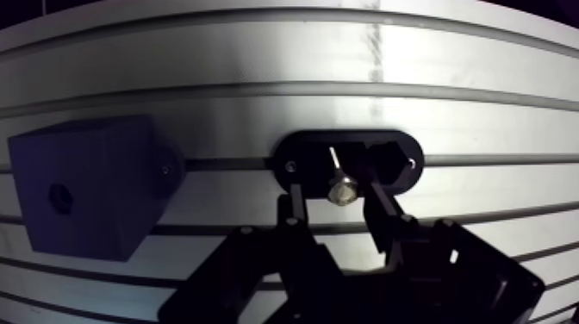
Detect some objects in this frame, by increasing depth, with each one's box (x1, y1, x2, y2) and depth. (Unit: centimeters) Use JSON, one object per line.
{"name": "purple plastic box", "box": [9, 116, 183, 260], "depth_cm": 15.5}
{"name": "black oval plate", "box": [271, 130, 425, 199], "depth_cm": 21.3}

